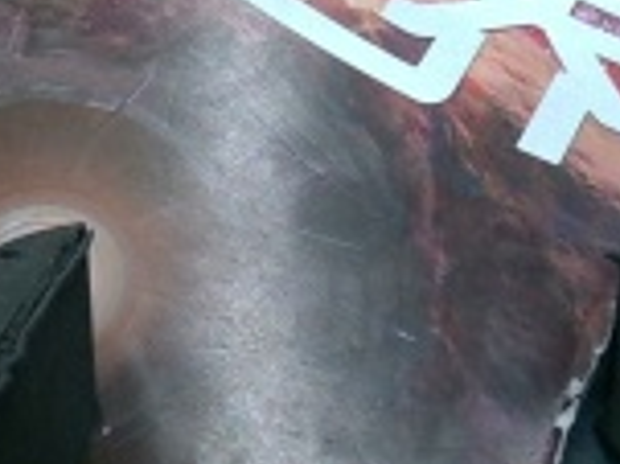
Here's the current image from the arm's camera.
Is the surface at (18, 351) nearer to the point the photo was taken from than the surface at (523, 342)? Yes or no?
Yes.
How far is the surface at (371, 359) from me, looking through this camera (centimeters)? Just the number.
9.5
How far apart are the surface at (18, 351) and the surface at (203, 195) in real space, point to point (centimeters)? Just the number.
3.6
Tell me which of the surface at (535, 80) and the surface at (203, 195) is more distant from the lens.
surface at (535, 80)
